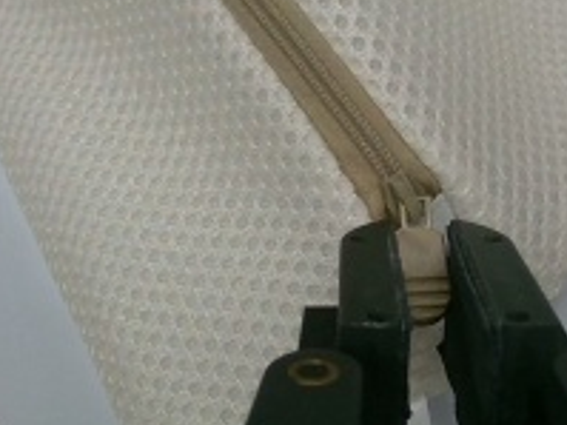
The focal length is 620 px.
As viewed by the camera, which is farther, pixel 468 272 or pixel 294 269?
pixel 294 269

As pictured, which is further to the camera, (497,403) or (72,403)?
(72,403)

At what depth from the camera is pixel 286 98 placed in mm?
142

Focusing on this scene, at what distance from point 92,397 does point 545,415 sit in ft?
0.431

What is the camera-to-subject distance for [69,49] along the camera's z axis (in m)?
0.179

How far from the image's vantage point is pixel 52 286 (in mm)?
177

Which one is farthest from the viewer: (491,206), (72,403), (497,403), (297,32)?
(72,403)

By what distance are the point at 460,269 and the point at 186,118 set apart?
94 millimetres

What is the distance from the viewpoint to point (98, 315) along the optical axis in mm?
161

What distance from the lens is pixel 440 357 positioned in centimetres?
10.2

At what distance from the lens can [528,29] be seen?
16.7 centimetres

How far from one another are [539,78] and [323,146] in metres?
0.070

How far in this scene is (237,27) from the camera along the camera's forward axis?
0.514 ft

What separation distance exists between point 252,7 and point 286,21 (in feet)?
0.037

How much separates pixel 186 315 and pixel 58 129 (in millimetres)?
67

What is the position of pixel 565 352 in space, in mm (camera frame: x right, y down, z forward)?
(33, 16, 69)

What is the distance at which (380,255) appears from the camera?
92 mm

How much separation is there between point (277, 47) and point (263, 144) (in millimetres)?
24

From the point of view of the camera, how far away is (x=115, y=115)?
0.171 m

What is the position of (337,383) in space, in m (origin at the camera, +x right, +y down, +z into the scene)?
(0.006, 0.019, 0.068)

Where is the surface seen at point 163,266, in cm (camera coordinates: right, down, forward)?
(-2.8, 1.3, 15.2)

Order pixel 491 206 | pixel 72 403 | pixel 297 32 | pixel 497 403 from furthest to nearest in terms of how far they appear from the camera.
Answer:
pixel 72 403 → pixel 297 32 → pixel 491 206 → pixel 497 403

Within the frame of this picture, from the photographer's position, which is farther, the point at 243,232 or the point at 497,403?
the point at 243,232
